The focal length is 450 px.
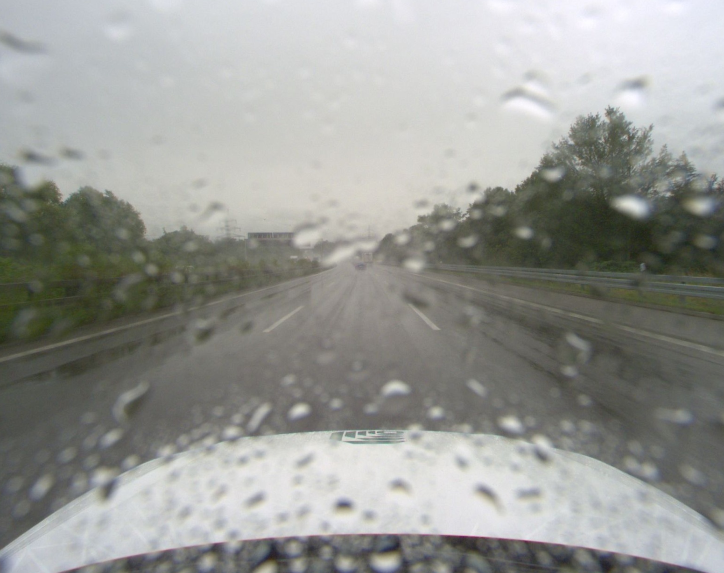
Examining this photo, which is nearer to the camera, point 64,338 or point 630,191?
point 64,338

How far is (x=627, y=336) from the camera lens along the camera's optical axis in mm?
8729

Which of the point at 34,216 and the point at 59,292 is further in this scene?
the point at 34,216

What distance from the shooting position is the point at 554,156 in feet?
123

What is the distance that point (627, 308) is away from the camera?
13.0 metres

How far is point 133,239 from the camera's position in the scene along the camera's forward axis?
72711 millimetres

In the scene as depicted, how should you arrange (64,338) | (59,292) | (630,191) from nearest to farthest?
(64,338), (59,292), (630,191)

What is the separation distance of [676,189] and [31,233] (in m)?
60.5

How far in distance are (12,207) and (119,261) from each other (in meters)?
44.8

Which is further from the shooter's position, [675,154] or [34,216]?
[34,216]

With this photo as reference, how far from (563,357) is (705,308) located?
23.7 feet

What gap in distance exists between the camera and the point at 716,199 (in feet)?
107

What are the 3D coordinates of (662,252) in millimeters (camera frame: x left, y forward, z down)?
(-22116, 33297, -2594)

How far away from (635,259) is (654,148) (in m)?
9.52

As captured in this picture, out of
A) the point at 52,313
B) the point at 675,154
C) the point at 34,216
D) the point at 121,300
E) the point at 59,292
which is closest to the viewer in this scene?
the point at 52,313

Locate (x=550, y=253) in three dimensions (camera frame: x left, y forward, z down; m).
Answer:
(-15.15, 36.32, -2.76)

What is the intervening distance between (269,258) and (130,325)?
82.4 ft

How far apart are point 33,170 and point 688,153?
6652 cm

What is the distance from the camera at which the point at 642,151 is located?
34.3 meters

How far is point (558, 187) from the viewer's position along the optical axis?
37.8m

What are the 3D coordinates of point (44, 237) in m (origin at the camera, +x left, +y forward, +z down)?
(36.03, 51.02, -5.63)

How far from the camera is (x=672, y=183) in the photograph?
109ft

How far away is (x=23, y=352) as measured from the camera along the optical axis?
26.9 feet
